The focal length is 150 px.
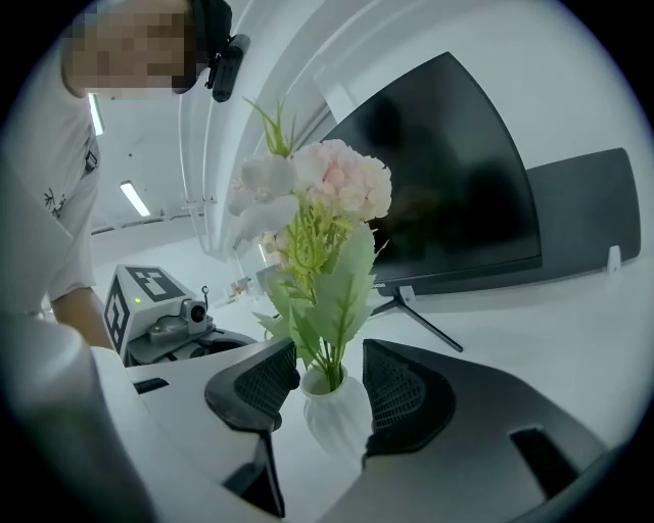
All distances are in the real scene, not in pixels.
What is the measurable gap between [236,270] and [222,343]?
3.64m

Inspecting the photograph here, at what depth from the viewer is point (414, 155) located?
0.649 feet

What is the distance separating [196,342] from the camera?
0.11 meters

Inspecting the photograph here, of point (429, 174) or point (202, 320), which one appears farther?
point (429, 174)

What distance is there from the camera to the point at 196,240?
2994 millimetres

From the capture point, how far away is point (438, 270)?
0.774ft

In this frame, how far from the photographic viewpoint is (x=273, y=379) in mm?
68

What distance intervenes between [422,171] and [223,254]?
13.134 ft

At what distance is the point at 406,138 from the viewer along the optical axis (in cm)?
19.4

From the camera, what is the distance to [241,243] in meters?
2.53

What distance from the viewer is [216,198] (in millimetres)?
1536

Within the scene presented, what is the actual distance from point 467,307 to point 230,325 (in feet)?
3.52

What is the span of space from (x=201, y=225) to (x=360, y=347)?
2.87 m

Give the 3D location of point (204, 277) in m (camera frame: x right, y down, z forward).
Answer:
(-2.772, 0.363, 2.923)

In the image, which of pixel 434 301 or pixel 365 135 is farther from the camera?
pixel 434 301

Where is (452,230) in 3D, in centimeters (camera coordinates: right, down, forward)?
(19.3, -4.8, 20.1)

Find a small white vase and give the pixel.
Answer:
(332, 410)

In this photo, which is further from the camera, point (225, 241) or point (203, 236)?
point (225, 241)
